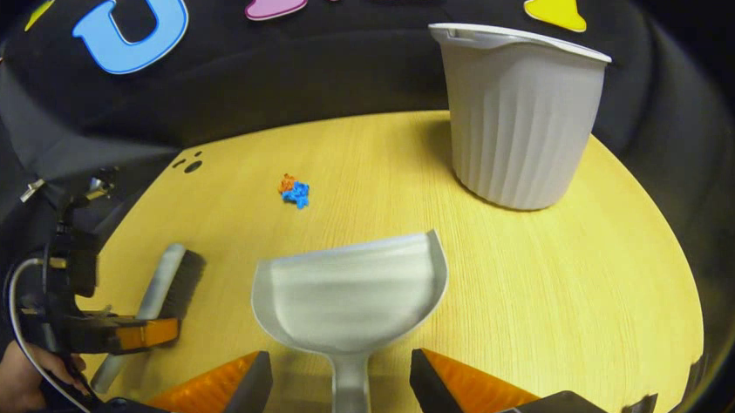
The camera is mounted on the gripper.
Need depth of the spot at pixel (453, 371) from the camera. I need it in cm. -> Estimated at 10.8cm.
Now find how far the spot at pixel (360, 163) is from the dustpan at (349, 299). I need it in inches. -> 10.9in or so.
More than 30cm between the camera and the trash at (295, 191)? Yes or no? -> yes
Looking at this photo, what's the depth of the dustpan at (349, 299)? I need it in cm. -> The camera is 27.7cm from the dustpan at (349, 299).
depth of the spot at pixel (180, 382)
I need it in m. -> Maybe 0.200m.
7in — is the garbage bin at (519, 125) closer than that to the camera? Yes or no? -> no
